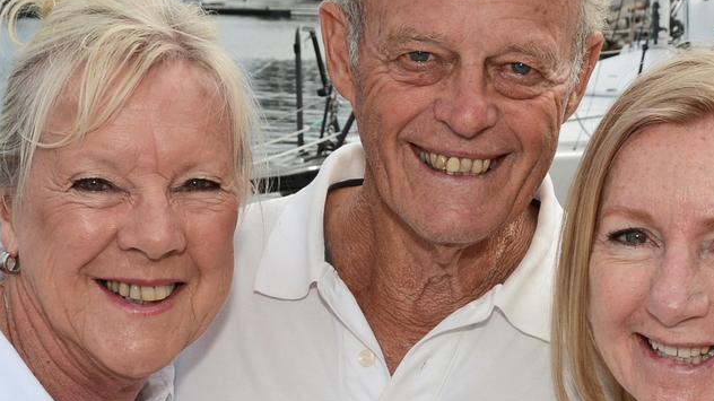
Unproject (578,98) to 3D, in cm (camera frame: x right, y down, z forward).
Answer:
(44, -20, 236)

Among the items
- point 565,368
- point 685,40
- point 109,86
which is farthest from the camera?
point 685,40

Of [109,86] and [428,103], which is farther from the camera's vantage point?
[428,103]

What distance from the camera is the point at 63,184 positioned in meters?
1.81

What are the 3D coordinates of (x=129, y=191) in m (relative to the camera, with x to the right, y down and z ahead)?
(-0.35, -0.01, 1.83)

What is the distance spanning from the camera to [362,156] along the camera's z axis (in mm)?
2590

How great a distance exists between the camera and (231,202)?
1.94 m

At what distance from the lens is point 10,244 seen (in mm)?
1909

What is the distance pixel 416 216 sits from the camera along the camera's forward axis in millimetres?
2231

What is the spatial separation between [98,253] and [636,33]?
34.0 feet

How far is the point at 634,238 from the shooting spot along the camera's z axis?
5.97 feet

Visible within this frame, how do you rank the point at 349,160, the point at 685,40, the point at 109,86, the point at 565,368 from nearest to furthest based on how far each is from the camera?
1. the point at 109,86
2. the point at 565,368
3. the point at 349,160
4. the point at 685,40

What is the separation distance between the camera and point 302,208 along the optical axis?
246cm

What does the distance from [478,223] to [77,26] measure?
83 centimetres

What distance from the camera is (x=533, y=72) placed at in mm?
2154

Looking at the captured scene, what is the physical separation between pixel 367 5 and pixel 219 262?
604 mm

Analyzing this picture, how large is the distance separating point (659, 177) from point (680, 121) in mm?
91

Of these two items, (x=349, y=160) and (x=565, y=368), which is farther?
(x=349, y=160)

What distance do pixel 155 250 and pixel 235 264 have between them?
58 centimetres

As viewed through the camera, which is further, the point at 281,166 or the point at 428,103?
the point at 281,166

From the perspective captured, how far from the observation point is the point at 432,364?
7.12 feet

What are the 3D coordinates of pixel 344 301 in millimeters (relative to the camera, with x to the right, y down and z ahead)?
(-25, 189, 2258)

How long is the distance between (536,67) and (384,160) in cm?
34
